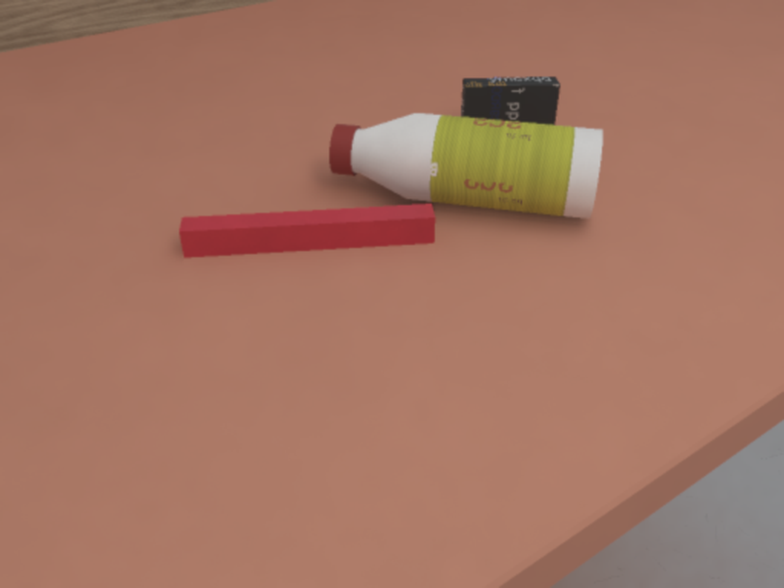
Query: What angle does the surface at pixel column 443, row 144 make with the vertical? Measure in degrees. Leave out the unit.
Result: 46
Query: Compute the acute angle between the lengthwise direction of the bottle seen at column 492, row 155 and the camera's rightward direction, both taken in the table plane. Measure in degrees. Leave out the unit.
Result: 12
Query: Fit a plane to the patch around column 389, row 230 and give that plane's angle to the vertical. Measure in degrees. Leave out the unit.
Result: 0
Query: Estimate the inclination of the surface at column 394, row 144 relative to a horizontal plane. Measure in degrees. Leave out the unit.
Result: 52
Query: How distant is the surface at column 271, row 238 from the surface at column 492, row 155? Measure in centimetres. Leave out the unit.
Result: 13
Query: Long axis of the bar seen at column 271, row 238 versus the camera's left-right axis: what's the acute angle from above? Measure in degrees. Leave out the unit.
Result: 6
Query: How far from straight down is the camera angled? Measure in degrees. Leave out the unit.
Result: 53
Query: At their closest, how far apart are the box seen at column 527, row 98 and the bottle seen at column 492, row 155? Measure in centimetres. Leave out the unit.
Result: 6
